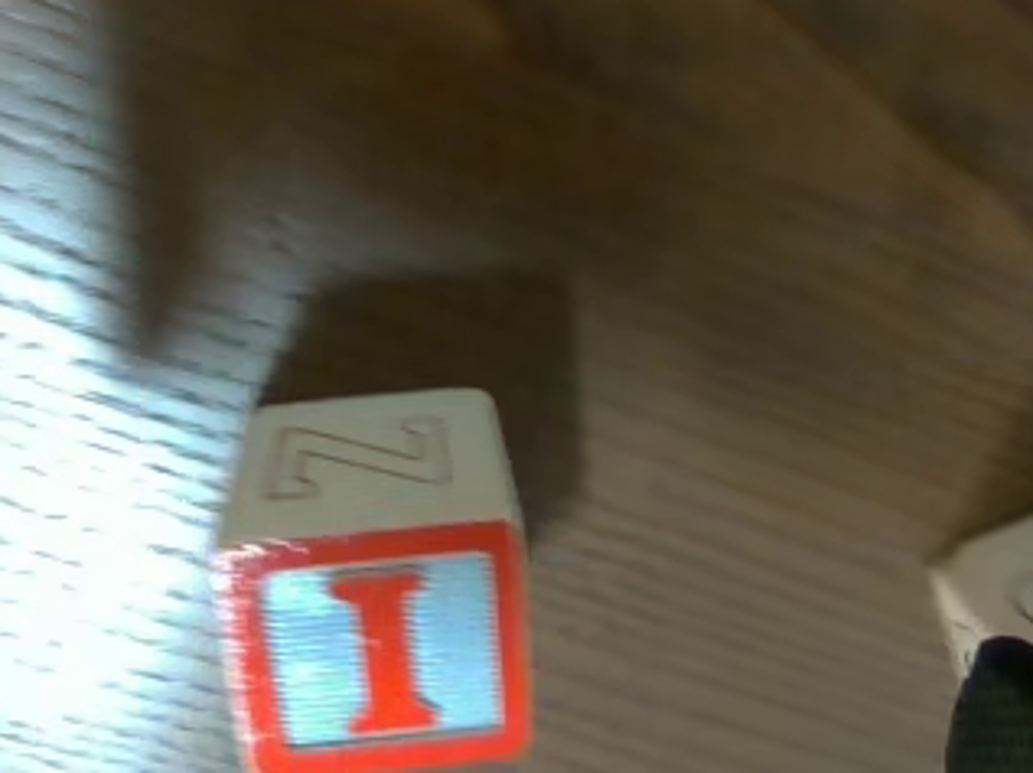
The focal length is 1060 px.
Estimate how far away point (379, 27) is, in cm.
11.4
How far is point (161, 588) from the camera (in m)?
0.136
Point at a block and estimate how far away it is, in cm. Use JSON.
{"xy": [369, 559], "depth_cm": 10.2}
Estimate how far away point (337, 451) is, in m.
0.115
